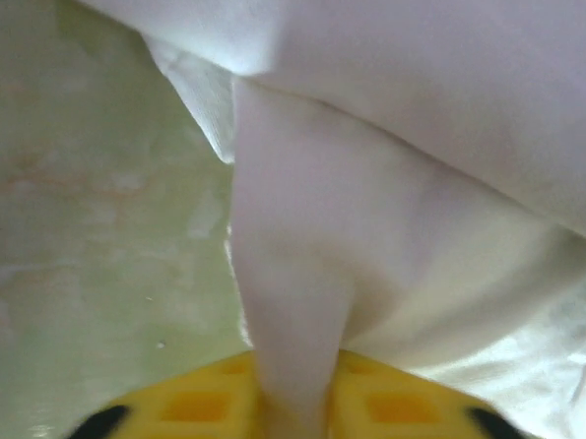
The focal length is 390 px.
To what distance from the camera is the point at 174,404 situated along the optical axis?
2.71 inches

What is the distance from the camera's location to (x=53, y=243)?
106 mm

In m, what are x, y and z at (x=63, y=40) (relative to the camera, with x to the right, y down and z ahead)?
(-0.064, -0.050, 0.107)

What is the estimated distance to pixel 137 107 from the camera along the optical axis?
11.1cm

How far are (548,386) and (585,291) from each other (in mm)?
35

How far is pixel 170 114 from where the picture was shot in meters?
0.113

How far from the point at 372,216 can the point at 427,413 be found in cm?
5.6

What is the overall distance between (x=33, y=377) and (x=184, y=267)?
50 mm

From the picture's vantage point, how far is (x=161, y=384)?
0.072 meters

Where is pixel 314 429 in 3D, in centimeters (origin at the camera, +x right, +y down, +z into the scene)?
(0.4, 4.2, 7.7)

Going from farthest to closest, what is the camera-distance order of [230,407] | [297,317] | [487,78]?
[487,78] > [297,317] > [230,407]

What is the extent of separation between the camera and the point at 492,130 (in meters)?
0.125

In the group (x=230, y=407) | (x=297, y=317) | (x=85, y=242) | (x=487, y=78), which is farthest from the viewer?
(x=487, y=78)

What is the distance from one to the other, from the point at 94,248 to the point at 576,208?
15.0 centimetres

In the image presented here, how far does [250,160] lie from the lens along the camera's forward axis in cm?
10.9

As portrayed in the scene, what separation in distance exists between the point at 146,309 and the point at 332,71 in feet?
0.293

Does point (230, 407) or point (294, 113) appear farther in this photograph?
point (294, 113)

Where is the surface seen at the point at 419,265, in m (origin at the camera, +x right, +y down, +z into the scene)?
(0.036, 0.013, 0.109)

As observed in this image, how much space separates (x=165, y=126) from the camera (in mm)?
113

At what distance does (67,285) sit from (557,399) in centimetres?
16.2

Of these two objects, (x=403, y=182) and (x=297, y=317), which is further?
(x=403, y=182)

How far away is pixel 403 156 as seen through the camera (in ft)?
0.398
